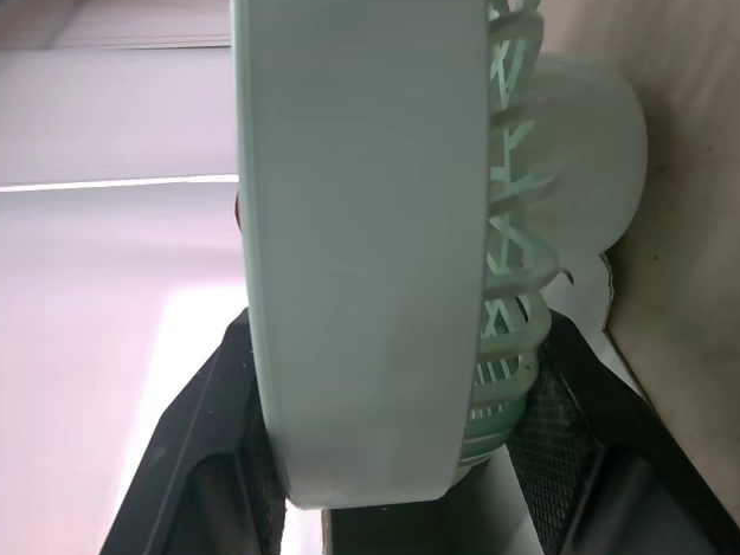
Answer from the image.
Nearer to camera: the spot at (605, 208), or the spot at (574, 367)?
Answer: the spot at (574, 367)
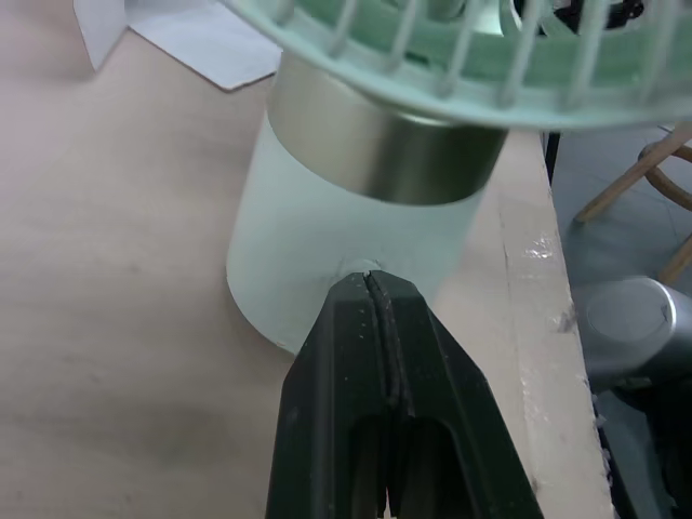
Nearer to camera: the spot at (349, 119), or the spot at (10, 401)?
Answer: the spot at (349, 119)
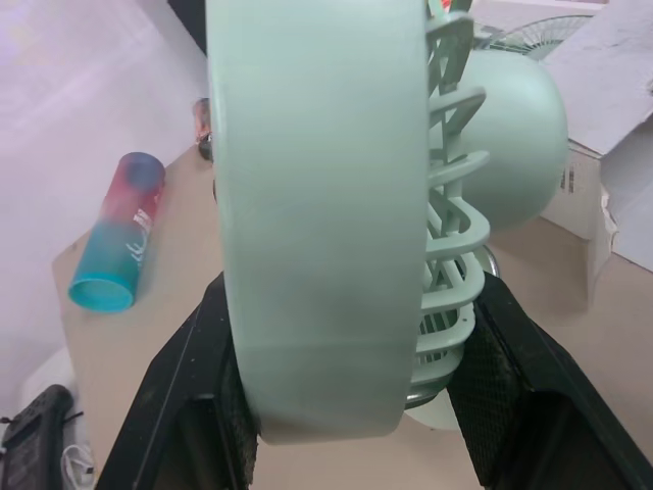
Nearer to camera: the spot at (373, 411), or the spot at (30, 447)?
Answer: the spot at (373, 411)
